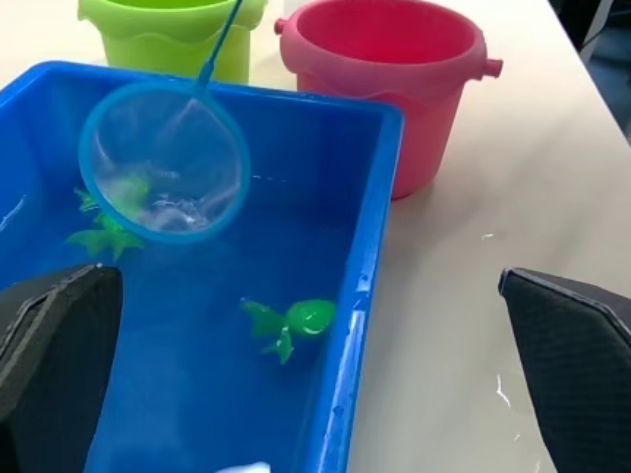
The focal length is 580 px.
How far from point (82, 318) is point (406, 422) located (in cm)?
16.6

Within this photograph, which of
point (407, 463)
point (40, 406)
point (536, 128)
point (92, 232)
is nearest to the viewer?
point (40, 406)

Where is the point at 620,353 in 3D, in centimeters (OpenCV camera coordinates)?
(3.5, 1.4, 6.7)

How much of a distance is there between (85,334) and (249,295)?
0.557 ft

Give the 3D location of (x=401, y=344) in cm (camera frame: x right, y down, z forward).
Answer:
(3.6, 4.6, 24.4)

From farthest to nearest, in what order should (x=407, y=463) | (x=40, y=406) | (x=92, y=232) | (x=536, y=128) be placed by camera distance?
(x=536, y=128)
(x=92, y=232)
(x=407, y=463)
(x=40, y=406)

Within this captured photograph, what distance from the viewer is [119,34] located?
0.31 metres

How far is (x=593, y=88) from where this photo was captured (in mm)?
474

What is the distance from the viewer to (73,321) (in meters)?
0.07

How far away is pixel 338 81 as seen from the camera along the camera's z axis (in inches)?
10.80

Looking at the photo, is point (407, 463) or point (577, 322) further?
point (407, 463)

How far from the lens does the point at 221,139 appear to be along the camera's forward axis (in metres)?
0.25

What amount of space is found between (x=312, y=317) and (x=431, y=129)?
12.7 cm

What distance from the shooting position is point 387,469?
0.654 feet

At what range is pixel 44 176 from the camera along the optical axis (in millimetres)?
283

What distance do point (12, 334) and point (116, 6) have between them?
0.28 metres

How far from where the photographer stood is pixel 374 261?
189 mm

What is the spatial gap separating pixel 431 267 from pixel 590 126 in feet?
0.70

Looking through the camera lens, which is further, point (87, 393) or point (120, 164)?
point (120, 164)

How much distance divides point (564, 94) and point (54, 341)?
18.57 inches

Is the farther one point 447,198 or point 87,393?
point 447,198

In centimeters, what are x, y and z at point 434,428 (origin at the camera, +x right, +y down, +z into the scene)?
(4.4, 7.1, 21.4)

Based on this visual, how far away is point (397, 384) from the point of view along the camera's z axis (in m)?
0.23
